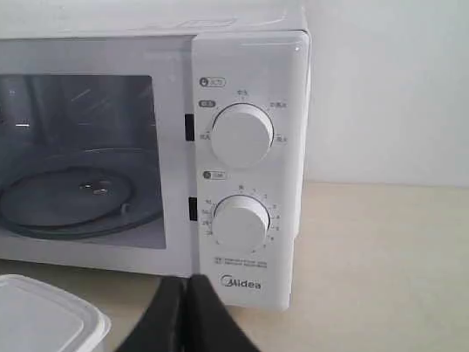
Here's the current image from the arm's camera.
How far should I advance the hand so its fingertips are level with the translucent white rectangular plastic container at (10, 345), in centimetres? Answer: 15.8 centimetres.
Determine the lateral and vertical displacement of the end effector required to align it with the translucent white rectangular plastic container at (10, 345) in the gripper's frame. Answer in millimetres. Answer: 128 millimetres to the left / 145 millimetres down.
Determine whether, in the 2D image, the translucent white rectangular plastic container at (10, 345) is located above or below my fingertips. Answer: Below.
